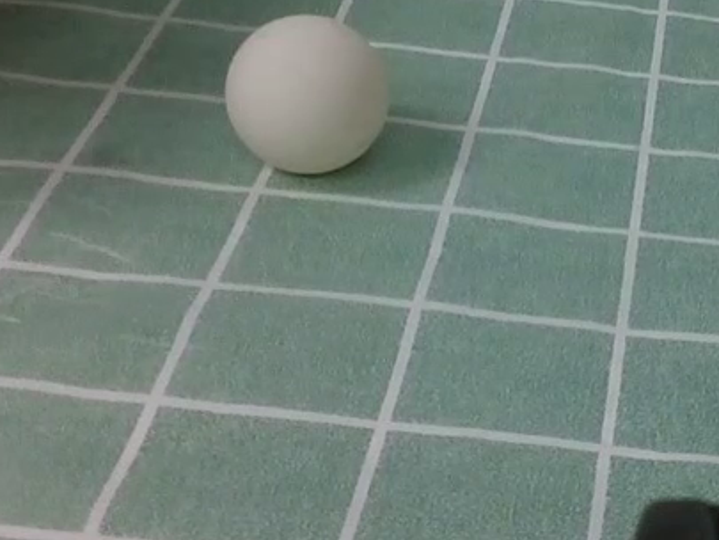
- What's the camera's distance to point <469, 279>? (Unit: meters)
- 0.394m
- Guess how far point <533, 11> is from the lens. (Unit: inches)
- 19.8in
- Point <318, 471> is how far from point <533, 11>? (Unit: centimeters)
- 21.1cm
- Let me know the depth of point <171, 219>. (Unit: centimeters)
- 41.6cm
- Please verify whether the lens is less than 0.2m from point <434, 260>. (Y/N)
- N
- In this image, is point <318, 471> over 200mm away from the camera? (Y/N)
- Y
